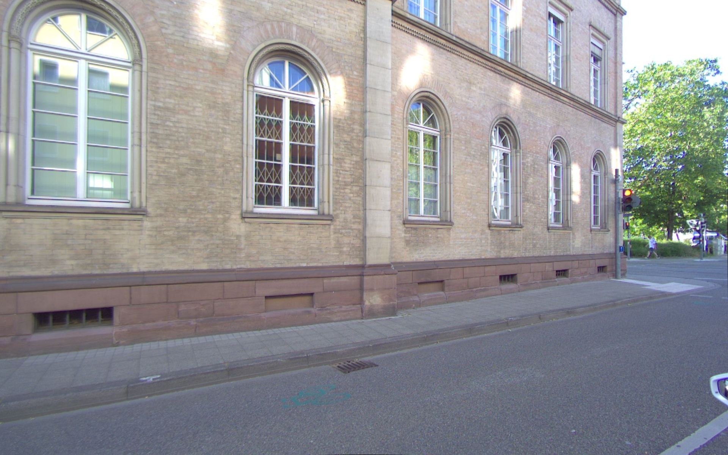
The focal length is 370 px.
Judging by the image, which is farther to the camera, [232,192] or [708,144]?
[708,144]

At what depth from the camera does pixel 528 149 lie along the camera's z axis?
10902 millimetres

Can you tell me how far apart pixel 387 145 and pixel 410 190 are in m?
1.29

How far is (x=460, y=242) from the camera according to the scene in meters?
9.07

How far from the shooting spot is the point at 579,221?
13.0 m

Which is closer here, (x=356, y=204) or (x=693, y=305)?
(x=356, y=204)

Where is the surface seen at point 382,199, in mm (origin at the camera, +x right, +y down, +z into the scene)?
(305, -567, 7098)

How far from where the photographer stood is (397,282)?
7654 mm

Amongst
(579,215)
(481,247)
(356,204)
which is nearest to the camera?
(356,204)

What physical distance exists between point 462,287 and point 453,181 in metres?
2.45

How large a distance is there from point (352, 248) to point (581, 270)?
9.73 m

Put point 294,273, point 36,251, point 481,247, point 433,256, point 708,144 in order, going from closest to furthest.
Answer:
point 36,251 < point 294,273 < point 433,256 < point 481,247 < point 708,144

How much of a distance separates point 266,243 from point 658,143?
103 ft

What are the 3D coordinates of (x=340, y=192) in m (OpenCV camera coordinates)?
(-0.48, -0.66, 6.75)

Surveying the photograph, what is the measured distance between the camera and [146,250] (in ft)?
17.4

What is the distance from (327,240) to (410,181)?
280 cm

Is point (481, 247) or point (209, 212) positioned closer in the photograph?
point (209, 212)

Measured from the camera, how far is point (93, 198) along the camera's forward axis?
521 centimetres

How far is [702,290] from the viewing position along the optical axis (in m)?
11.2

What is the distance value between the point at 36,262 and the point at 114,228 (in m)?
0.93

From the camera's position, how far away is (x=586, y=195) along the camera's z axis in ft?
43.5

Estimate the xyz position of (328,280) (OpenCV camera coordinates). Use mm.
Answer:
(-676, 853, 6602)

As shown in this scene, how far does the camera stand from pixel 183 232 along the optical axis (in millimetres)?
5563
